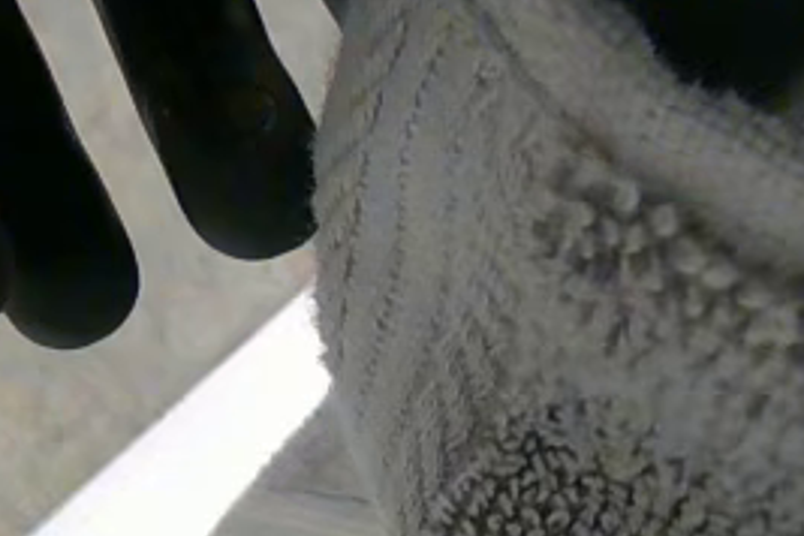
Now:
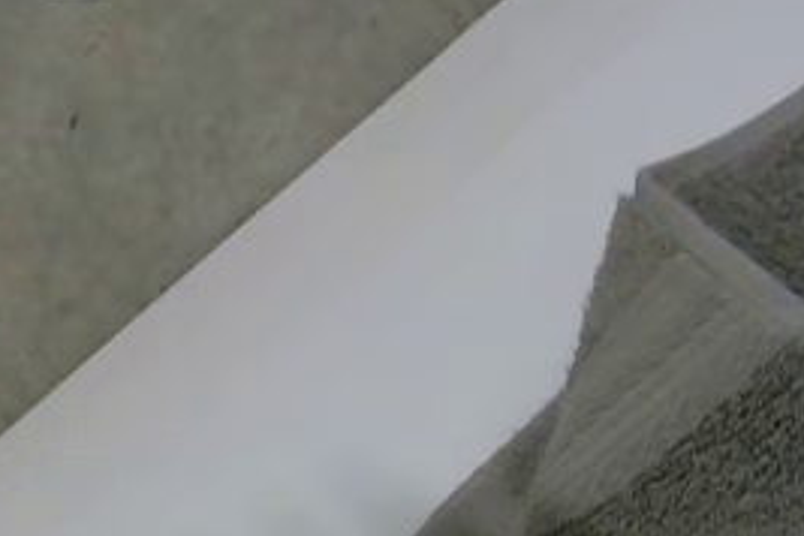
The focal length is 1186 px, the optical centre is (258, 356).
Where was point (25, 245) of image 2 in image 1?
[21, 371]
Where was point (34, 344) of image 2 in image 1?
[30, 471]
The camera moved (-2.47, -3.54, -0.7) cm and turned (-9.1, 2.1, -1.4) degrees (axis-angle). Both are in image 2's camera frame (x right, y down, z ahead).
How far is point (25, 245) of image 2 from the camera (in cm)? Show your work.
Match in image 1: (21, 371)
Lens distortion: small
With the camera's turn undone = (21, 371) rotated by (9.1, -2.1, 1.4) degrees = (-26, 174)
Shift in y = 174 − 245 = -71 px
Pixels from centre = 174 − 356 = -182 px
Depth = (focal length × move down − pixels from centre × move ahead) / shift = (1186 × (-3.54) − (-182) × (-0.7)) / (-71) = (-4198.44 − 127.4) / (-71) = -4325.84 / (-71) = 60.9 cm
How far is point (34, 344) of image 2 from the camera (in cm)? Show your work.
Match in image 1: (30, 471)
Lens distortion: small
With the camera's turn undone = (30, 471) rotated by (9.1, -2.1, 1.4) degrees = (-15, 276)
Shift in y = 276 − 344 = -68 px
Pixels from centre = 276 − 356 = -80 px
Depth = (focal length × move down − pixels from centre × move ahead) / shift = (1186 × (-3.54) − (-80) × (-0.7)) / (-68) = (-4198.44 − 56) / (-68) = -4254.44 / (-68) = 62.6 cm
